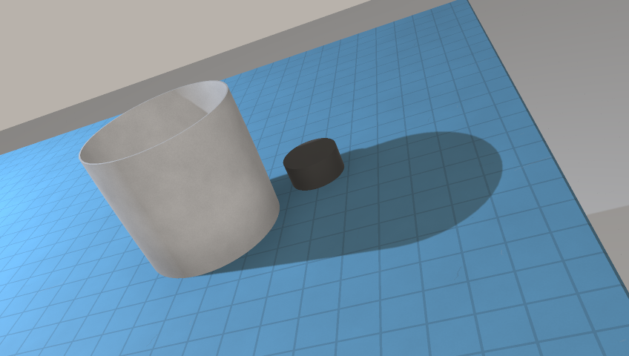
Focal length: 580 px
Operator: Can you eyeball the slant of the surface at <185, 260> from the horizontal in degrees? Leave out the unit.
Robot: 87
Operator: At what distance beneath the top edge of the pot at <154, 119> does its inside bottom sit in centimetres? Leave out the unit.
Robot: 10.3
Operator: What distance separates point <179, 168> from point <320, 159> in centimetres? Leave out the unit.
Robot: 12.4
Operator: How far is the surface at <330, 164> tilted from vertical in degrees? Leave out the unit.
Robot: 0
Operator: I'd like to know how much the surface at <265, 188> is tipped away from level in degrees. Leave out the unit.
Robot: 88
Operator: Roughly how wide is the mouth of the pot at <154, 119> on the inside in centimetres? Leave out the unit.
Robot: 11.6
